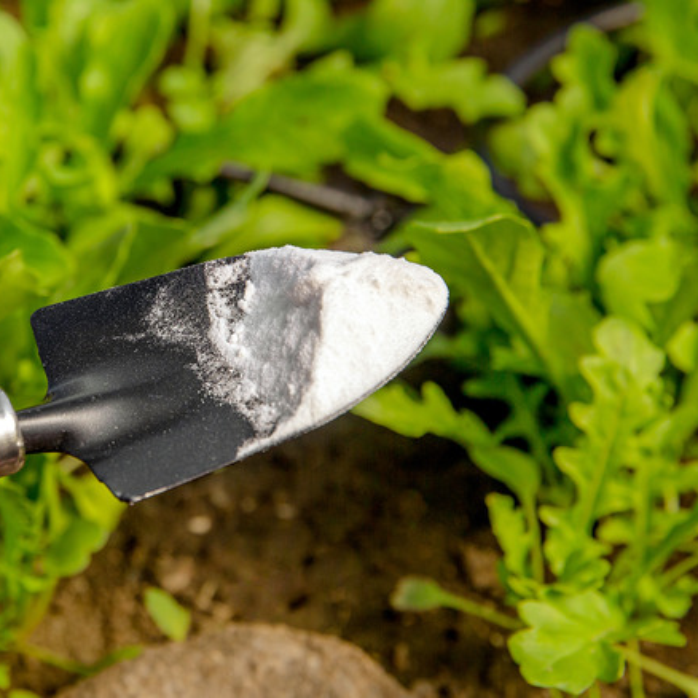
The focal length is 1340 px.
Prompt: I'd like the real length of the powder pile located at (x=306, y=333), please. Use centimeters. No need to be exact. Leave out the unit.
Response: 7

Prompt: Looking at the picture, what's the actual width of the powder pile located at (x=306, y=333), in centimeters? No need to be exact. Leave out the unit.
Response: 4

